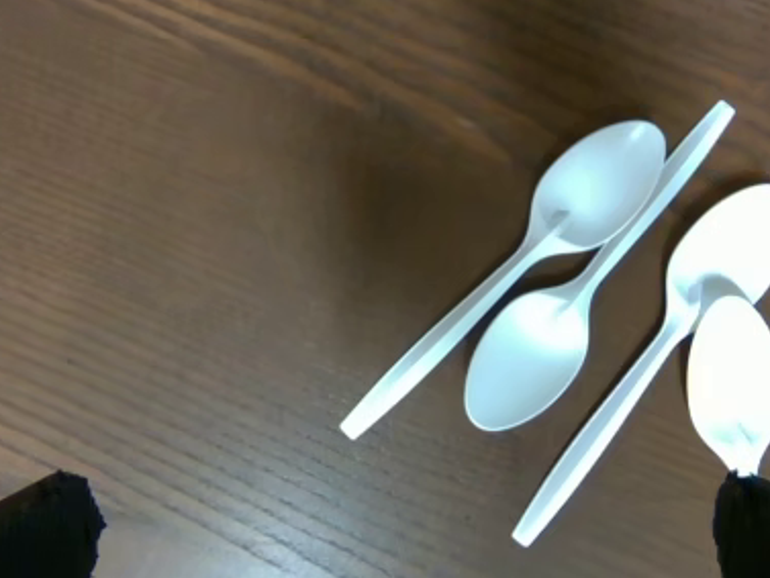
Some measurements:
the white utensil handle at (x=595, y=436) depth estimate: 25.5 centimeters
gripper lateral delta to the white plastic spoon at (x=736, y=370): right: 12.9 centimeters
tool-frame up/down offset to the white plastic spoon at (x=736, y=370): down: 7.1 centimeters
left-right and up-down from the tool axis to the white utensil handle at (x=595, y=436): right: 7.7 centimeters and down: 9.6 centimeters
